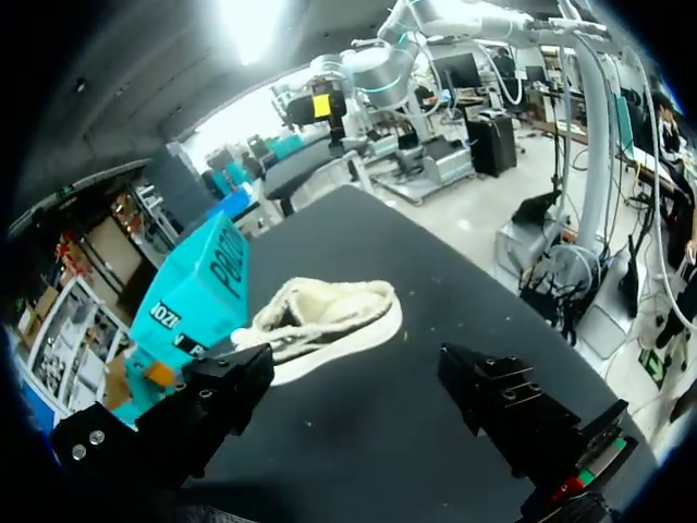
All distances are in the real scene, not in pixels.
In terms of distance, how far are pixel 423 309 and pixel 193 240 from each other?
0.735 metres

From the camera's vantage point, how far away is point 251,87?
308.2 centimetres

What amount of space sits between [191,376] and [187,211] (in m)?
1.935

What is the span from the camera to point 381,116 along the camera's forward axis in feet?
10.254

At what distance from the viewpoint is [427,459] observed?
16.6 centimetres

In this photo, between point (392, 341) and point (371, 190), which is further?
point (371, 190)

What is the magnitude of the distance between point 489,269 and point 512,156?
147.5 centimetres

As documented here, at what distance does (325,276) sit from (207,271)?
0.235 m

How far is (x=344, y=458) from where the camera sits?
0.640ft

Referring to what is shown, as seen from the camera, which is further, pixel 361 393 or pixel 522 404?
pixel 361 393

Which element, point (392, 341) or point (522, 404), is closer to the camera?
point (522, 404)

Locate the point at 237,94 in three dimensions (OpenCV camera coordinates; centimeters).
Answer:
(-224.2, -333.7, 306.7)

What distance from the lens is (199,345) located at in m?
0.403

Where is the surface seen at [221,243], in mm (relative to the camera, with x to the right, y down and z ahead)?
(-331, -60, 506)

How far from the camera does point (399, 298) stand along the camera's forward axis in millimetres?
338

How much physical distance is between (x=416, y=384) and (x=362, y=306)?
4.99 inches

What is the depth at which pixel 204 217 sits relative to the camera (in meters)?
1.346

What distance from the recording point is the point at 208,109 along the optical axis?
9.882ft

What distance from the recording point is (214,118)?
3185 millimetres

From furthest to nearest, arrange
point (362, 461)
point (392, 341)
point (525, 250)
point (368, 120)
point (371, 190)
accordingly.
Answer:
point (368, 120) > point (371, 190) > point (525, 250) > point (392, 341) > point (362, 461)

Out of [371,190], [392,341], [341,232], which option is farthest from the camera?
[371,190]

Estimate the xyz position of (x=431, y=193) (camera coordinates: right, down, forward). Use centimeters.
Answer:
(67.2, -64.5, 185.6)

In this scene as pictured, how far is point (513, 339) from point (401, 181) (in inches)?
86.28
